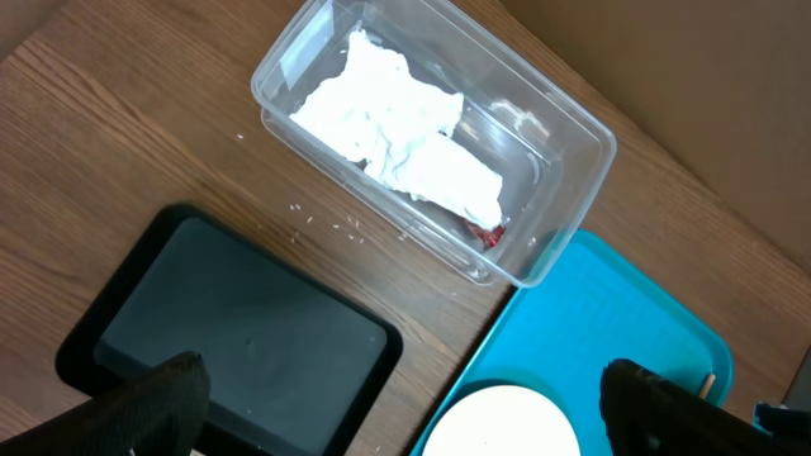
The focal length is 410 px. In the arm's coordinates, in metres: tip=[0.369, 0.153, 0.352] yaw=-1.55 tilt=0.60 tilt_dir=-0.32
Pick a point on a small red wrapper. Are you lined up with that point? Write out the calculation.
Small red wrapper: at (484, 234)
Spot straight below the gripper: (333, 293)
Error right in the picture ≈ 0.156 m
Error up in the picture ≈ 0.063 m
Picture right, in the arm's axes = (cos(yaw), sin(yaw)) = (cos(-1.55), sin(-1.55)) = (0.021, -1.000)
Picture up, in the arm's axes = (-sin(yaw), cos(yaw)) = (1.000, 0.021)
Move = error right × picture right + error up × picture up = 0.156 × (0.021, -1.000) + 0.063 × (1.000, 0.021) = (0.066, -0.155) m
Target = tip + move = (0.369, 0.153) + (0.066, -0.155) = (0.435, -0.002) m
Distance to move = √(0.066² + (-0.155)²) = 0.168 m
Lined up (within 0.02 m)? 0.168 ≥ 0.02, so no
